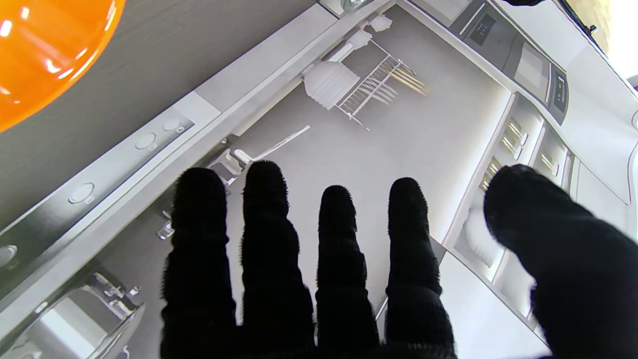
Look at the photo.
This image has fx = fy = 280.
further back: point (372, 175) or point (77, 249): point (372, 175)
farther from lens, point (63, 39) or point (132, 167): point (132, 167)
Distance (point (63, 39), point (77, 249)) (metres): 0.298
point (342, 45) depth (from camera) (metres): 0.552
point (173, 132) depth estimate (metres): 0.422
3D dist point (173, 132) to point (593, 199) (metres): 0.895
point (593, 199) z distance from camera (metres): 0.626
